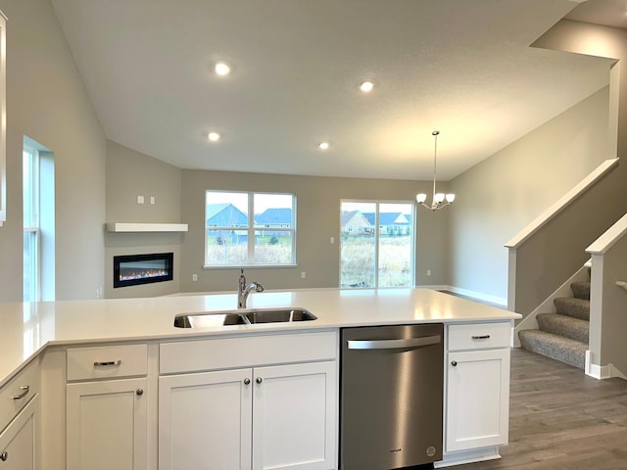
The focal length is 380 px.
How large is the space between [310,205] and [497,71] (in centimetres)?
399

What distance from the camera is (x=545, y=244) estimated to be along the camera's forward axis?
4570 mm

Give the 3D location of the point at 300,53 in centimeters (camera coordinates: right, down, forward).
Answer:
(-14, -190, 403)

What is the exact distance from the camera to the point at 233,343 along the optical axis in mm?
1783

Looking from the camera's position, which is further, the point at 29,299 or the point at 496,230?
the point at 496,230

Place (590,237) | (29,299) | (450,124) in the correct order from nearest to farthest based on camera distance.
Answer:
1. (29,299)
2. (590,237)
3. (450,124)

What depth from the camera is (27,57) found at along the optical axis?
3000mm

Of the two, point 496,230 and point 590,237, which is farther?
point 496,230

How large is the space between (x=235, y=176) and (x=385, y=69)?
373 centimetres

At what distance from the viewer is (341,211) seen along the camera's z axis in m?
7.83

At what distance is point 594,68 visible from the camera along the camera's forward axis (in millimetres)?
4867

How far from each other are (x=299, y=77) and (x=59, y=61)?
237 cm

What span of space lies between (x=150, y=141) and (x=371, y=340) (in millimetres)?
5044

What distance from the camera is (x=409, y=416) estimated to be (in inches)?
79.4

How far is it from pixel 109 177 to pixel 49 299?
7.87 ft

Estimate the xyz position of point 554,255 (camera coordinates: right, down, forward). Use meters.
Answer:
(2.90, 0.24, 4.62)

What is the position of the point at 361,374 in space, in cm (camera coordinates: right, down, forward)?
(25, 71, 194)

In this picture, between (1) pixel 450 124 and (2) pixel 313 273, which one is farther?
(2) pixel 313 273

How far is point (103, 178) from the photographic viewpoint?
5395 millimetres

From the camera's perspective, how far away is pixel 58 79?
3629 mm

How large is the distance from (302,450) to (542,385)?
256 centimetres

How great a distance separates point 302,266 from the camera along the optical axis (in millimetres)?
7574

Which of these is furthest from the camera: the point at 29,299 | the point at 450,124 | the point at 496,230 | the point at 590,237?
the point at 496,230
